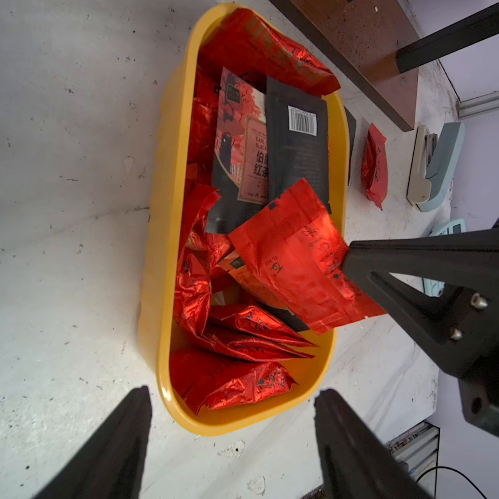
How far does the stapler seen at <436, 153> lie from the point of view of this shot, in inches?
Approx. 19.4 inches
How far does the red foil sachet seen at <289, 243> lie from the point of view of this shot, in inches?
Approx. 6.5 inches
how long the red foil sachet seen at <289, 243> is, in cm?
Approx. 9.1 centimetres
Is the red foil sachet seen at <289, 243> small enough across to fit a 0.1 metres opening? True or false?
True
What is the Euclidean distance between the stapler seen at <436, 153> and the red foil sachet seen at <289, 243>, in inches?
Approx. 19.0 inches
